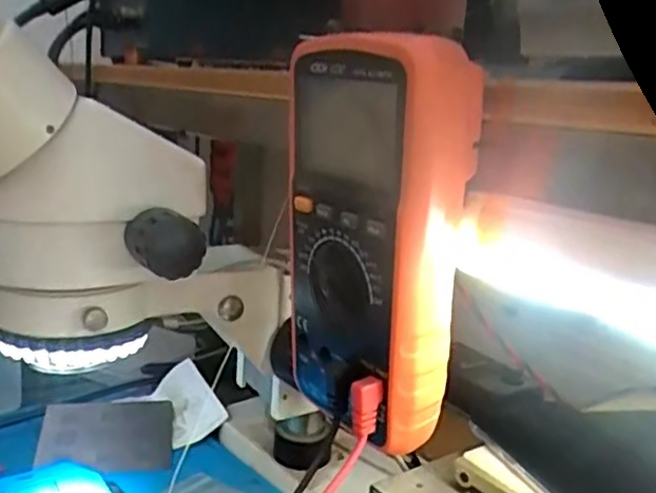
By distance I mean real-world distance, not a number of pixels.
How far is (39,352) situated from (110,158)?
0.111 metres

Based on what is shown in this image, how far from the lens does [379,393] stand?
0.956 feet

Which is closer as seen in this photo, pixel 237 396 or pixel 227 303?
pixel 227 303

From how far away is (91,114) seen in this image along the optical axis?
319 mm

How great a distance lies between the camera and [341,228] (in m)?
0.294

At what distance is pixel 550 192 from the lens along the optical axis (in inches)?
11.89

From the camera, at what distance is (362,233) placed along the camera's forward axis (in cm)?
28.3

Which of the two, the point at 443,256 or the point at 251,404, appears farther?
the point at 251,404

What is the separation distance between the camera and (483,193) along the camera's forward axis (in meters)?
0.286

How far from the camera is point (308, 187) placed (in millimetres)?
312

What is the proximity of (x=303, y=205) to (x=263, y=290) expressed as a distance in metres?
0.115

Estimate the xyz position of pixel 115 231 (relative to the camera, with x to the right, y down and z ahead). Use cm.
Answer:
(-10.8, -0.7, 33.7)

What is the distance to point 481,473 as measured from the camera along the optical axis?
1.135 ft

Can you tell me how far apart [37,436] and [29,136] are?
0.316 meters

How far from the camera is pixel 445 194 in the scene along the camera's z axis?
0.878ft

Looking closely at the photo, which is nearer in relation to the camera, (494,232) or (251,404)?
(494,232)

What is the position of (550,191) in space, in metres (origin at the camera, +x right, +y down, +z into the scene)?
(0.101, -0.025, 0.302)

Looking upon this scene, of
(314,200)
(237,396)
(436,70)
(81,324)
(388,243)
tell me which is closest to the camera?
(436,70)

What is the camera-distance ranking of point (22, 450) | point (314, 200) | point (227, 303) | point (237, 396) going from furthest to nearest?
1. point (237, 396)
2. point (22, 450)
3. point (227, 303)
4. point (314, 200)

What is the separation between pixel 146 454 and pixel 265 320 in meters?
0.186

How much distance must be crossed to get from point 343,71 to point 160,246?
0.442 ft

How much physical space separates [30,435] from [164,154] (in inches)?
12.76

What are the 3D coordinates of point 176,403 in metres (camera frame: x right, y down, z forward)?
(-0.132, 0.137, 0.579)
